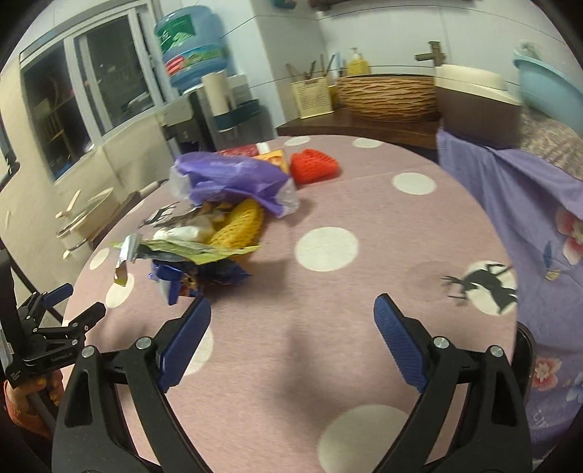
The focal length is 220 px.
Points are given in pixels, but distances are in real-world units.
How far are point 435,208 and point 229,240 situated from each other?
0.263 m

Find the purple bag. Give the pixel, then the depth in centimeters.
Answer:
(233, 182), 24.0 centimeters

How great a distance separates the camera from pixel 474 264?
0.575 feet

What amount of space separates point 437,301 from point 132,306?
0.359m

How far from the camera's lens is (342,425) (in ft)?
0.367

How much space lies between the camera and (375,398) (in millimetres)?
121

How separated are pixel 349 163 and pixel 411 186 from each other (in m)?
0.129

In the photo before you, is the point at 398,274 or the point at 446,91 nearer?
the point at 398,274

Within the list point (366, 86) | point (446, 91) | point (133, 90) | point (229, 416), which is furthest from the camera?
point (133, 90)

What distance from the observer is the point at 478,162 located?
0.360 meters

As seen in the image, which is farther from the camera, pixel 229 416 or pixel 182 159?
pixel 182 159

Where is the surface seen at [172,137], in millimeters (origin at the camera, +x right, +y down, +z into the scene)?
(-591, -483, 913)

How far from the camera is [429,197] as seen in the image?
27.0 centimetres

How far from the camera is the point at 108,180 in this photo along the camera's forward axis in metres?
0.741

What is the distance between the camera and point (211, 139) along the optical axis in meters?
0.767

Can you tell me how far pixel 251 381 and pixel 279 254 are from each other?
14.3 cm

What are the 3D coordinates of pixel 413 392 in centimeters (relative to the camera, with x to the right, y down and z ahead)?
(8.8, 11.4, 11.5)

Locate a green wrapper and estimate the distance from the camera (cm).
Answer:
[190,251], 17.5 cm

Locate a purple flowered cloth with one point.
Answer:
(528, 204)

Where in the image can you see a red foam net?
(313,166)

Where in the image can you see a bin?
[527,349]

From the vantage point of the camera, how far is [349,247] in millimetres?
239

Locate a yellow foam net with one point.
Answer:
(241, 226)
